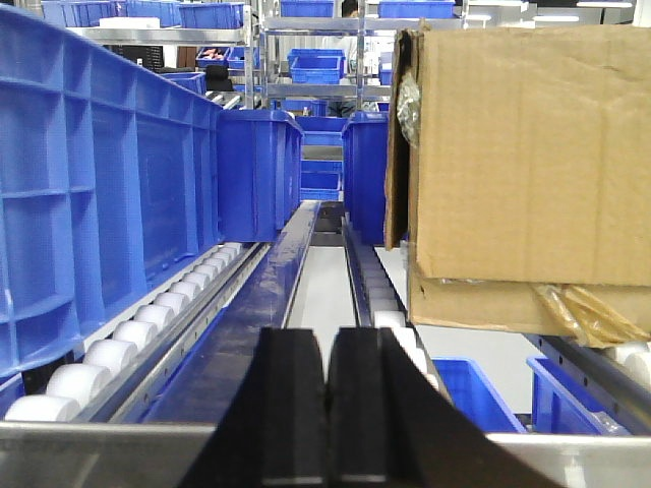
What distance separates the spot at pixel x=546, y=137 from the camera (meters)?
approximately 0.329 m

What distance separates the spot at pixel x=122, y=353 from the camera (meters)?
approximately 0.315 m

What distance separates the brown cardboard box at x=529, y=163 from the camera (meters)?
approximately 0.332 m

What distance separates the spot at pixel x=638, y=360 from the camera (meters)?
approximately 0.326 m

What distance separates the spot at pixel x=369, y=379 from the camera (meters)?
approximately 0.090 m

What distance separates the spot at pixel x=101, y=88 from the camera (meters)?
approximately 0.315 m

